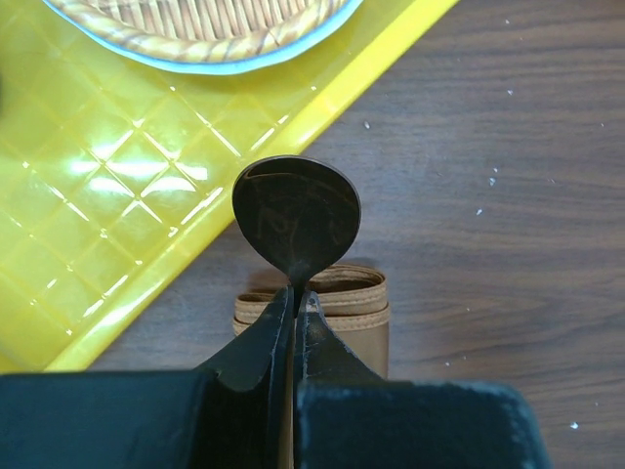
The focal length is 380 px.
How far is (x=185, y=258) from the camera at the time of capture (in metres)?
0.157

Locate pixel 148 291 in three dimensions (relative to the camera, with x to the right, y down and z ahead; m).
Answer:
(-0.070, 0.022, 0.157)

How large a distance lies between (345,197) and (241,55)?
8.9 cm

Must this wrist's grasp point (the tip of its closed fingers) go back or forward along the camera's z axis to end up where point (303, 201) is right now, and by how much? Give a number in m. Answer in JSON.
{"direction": "back", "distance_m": 0.027}

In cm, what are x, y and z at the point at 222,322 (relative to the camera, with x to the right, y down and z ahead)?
(-5.7, 5.0, 22.5)

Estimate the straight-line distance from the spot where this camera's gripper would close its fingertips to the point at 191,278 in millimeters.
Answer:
97

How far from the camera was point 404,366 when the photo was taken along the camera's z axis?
23.9 cm

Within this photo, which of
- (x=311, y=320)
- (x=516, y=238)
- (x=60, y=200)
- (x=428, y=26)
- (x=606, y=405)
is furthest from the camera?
(x=606, y=405)

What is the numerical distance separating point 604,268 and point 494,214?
0.084 meters

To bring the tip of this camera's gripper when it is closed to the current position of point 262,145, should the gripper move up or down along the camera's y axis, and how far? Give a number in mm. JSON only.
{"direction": "up", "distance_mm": 76}

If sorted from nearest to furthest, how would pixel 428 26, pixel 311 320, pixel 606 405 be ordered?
pixel 311 320
pixel 428 26
pixel 606 405

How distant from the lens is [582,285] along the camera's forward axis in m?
0.242

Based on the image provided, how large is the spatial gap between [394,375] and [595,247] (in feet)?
0.497

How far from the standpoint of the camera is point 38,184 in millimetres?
204

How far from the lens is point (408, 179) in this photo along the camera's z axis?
223 mm

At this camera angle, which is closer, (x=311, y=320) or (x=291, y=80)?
(x=311, y=320)

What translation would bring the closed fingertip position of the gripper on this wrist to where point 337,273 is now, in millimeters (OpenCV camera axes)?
(19, -4, 70)

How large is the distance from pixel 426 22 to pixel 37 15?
0.634ft

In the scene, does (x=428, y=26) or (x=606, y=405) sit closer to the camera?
(x=428, y=26)

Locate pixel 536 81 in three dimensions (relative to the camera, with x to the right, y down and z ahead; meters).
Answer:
(0.128, -0.092, 0.221)

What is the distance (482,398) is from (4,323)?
26.4 centimetres

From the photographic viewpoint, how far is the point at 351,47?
209 mm

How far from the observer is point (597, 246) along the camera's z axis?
0.784 feet

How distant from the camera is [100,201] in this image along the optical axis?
0.681ft

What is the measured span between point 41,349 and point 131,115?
142 millimetres

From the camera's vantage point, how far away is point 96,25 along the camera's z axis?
155 mm
